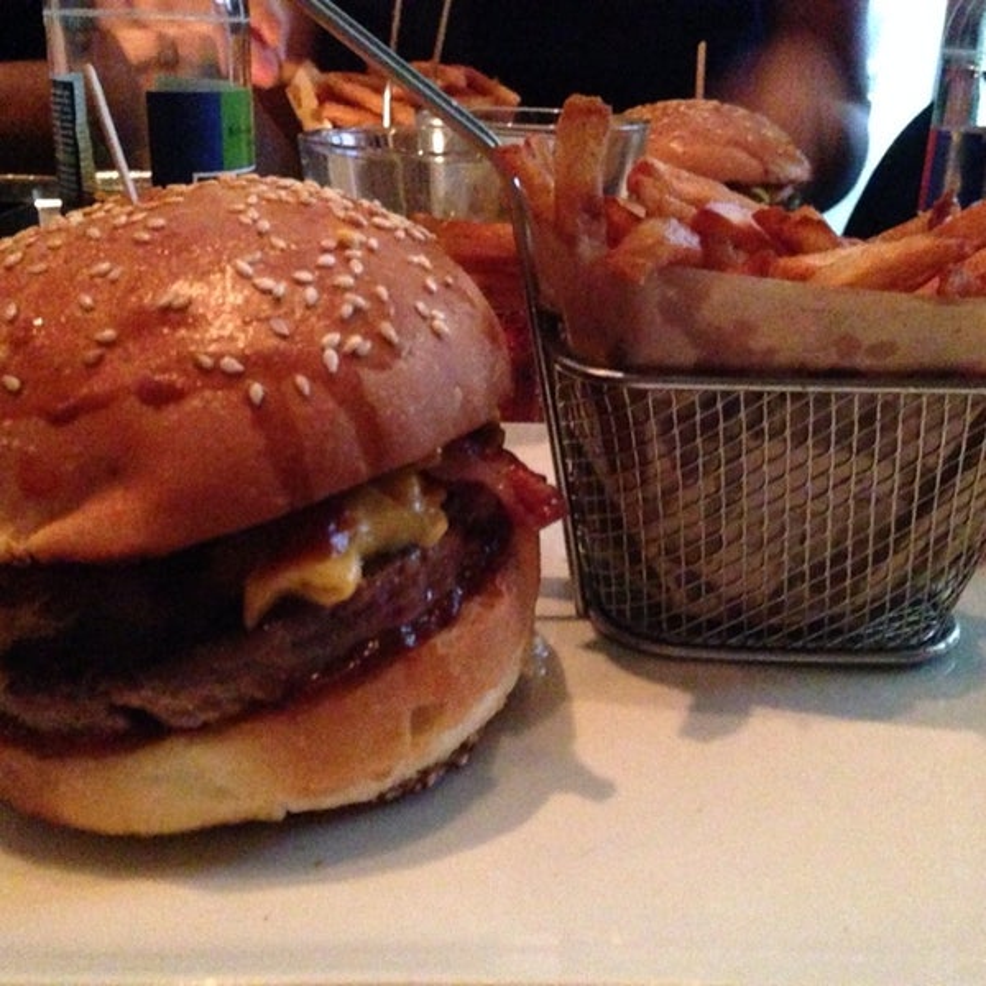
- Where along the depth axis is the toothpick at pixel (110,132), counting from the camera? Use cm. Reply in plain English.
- The camera is separated from the toothpick at pixel (110,132) by 45.4 centimetres.
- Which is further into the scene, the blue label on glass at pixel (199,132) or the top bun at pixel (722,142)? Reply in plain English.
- In terms of distance to the camera, between the blue label on glass at pixel (199,132) and the top bun at pixel (722,142) the larger belongs to the top bun.
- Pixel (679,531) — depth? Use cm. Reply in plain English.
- The camera is separated from pixel (679,531) by 46.1 centimetres.
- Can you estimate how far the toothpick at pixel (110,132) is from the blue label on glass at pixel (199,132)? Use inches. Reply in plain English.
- The distance of the blue label on glass at pixel (199,132) from the toothpick at pixel (110,132) is about 6.5 inches.
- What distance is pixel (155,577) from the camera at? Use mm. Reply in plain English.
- Seen from the camera, pixel (155,577) lies at a depth of 403 millimetres.
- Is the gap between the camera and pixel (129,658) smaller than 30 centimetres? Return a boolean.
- false
